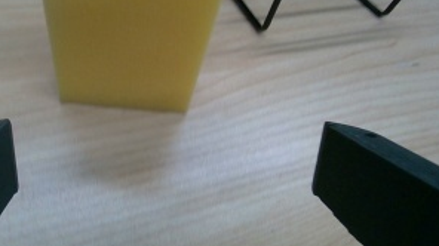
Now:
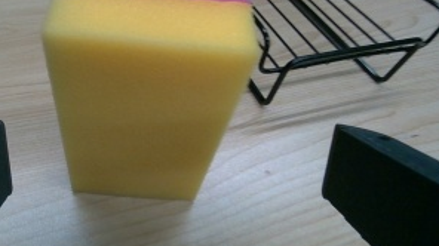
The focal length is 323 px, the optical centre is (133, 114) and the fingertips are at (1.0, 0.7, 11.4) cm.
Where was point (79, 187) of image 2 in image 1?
[67, 98]
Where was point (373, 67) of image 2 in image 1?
[373, 1]
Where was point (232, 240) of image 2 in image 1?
[226, 149]
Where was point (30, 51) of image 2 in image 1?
out of view
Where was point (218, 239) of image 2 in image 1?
[212, 148]
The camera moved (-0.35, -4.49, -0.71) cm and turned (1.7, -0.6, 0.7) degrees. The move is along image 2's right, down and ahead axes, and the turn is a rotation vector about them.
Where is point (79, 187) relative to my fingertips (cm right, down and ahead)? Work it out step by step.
In image 1: (67, 98)
Lens distortion: small
Corrected for the turn = (67, 98) rotated by (-1.7, 0.6, -0.7) degrees = (70, 108)
Shift in y = 108 - 187 = -79 px
Pixels from centre = 108 - 114 = -6 px
Depth = (focal length · move down - pixels from centre · move ahead) / shift = (323 · (-4.49) - (-6) · (-0.71)) / (-79) = (-1450.27 - 4.26) / (-79) = -1454.53 / (-79) = 18.4 cm
Right of the camera = (x - centre x) · depth / focal length = (79 - 133) · 18.4 / 323 = -3.1 cm
Down from the camera = (y - centre y) · depth / focal length = (187 - 114) · 18.4 / 323 = 4.2 cm
From the fingertips = (right, down, depth) - fingertips = (-3.1, 4.2, 18.4) - (1.0, 0.7, 11.4) = (-4.1, 3.5, 7.0) cm
Would closing now pinch that exact spot? no
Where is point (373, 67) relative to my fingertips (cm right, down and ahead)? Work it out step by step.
In image 1: (373, 1)
Lens distortion: small
Corrected for the turn = (373, 1) rotated by (-1.7, 0.6, -0.7) degrees = (375, 8)
Shift in y = 8 - 67 = -59 px
Pixels from centre = 8 - 114 = -106 px
Depth = (focal length · move down - pixels from centre · move ahead) / shift = (323 · (-4.49) - (-106) · (-0.71)) / (-59) = (-1450.27 - 75.26) / (-59) = -1525.53 / (-59) = 25.9 cm
Right of the camera ≈ 19.4 cm
Down from the camera ≈ -3.8 cm
From the fingertips = (right, down, depth) - fingertips = (19.4, -3.8, 25.9) - (1.0, 0.7, 11.4) = (18.4, -4.5, 14.5) cm
Would closing now pinch that exact spot? no
